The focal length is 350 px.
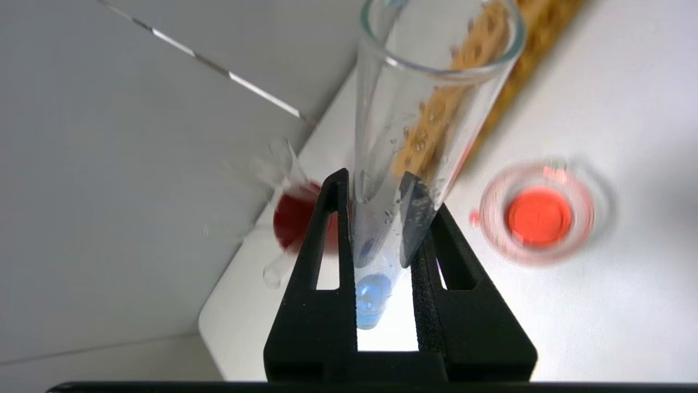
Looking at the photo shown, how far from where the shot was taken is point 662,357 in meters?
0.271

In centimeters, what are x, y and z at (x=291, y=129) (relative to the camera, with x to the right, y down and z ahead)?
(-7.7, -9.1, 50.0)

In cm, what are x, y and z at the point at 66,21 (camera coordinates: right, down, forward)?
(-22.7, -14.0, 28.3)

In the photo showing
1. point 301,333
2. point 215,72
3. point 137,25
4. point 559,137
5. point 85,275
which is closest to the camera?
point 301,333

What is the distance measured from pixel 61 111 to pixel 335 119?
1.004 feet

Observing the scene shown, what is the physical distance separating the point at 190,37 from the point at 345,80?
0.733 ft

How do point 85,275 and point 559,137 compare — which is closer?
point 559,137

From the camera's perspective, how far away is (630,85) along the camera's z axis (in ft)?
1.047

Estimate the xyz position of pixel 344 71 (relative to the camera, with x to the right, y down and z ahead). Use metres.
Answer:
(-0.002, -0.174, 0.500)

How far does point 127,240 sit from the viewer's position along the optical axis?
1.404ft

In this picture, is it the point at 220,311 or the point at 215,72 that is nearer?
the point at 215,72

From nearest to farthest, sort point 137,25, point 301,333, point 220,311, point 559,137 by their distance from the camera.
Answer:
1. point 301,333
2. point 137,25
3. point 559,137
4. point 220,311

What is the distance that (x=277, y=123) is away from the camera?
478mm

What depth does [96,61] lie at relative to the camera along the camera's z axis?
1.018ft

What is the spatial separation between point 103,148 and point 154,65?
0.327ft

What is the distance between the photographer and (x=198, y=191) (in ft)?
1.495

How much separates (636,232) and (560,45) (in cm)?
19.8

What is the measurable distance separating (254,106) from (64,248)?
0.265m

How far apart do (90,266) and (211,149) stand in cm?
19.7

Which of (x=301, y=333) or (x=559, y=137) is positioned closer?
(x=301, y=333)

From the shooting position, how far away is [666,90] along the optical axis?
0.995 feet

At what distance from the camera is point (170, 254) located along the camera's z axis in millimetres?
483

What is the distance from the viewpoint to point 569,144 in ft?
1.107
